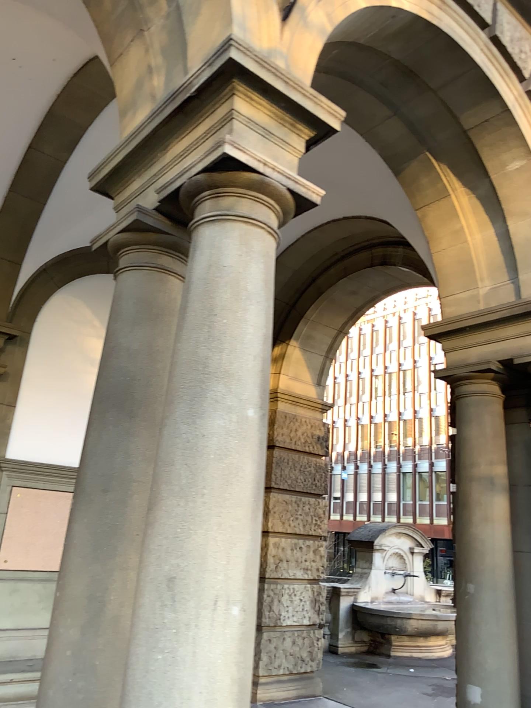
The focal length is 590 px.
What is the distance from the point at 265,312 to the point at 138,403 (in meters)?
0.76

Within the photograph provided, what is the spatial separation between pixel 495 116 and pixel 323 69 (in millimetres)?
1261

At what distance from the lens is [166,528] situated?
192 centimetres

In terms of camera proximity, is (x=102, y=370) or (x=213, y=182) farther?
(x=102, y=370)

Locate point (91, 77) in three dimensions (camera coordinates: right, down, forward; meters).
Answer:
(-1.34, -2.09, 4.55)

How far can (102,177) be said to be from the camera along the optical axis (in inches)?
121

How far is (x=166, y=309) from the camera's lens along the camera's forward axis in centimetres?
272

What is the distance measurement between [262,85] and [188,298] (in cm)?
92

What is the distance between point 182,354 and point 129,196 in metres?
1.21

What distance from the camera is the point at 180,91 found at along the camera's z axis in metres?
2.47

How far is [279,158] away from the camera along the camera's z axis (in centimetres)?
243

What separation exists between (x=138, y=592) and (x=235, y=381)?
75cm

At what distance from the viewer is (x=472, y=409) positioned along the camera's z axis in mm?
4500

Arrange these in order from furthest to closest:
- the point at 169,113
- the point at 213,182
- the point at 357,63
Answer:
the point at 357,63, the point at 169,113, the point at 213,182

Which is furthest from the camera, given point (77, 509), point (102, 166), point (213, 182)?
point (102, 166)

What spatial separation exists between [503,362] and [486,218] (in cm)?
114

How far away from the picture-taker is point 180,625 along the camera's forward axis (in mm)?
1797

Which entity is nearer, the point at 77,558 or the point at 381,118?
the point at 77,558

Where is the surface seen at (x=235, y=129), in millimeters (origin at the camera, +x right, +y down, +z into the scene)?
(-116, -857, 2320)

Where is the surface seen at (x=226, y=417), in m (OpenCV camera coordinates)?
(-0.13, 0.24, 2.01)

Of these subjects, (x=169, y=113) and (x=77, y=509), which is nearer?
(x=77, y=509)

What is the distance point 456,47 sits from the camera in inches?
149

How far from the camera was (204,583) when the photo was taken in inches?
72.5
